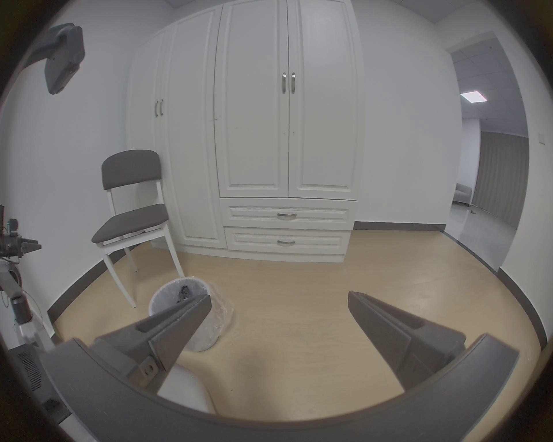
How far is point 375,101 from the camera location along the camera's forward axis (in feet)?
3.054

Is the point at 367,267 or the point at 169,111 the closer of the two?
the point at 169,111

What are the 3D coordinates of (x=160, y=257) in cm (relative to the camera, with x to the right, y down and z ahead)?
(-92.1, 28.6, 98.9)

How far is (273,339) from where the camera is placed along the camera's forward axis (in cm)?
51.4

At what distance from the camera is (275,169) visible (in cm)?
76.3

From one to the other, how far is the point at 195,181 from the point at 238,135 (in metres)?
0.380

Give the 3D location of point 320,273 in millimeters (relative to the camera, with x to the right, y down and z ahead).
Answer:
(276, 324, 889)

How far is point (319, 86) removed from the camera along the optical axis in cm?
56.6

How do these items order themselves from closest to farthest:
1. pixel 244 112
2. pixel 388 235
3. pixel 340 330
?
pixel 340 330 → pixel 244 112 → pixel 388 235

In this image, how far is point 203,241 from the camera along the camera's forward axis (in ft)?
3.267

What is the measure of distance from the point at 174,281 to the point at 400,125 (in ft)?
6.462

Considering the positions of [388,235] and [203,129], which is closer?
[203,129]

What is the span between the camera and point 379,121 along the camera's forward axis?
1.000 metres

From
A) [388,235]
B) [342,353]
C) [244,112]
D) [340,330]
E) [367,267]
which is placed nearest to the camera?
[342,353]

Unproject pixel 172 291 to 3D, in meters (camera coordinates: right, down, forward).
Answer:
(-0.411, 0.278, 0.484)

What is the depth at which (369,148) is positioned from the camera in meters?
1.112

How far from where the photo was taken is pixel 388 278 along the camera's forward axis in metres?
0.787

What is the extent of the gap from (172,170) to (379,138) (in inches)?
64.92

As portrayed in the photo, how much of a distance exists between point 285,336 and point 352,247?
90.0 centimetres

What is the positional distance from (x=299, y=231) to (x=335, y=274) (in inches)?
14.04

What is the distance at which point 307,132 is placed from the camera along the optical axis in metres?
0.671

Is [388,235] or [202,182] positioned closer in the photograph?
[202,182]

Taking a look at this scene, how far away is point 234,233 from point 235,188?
0.297 metres
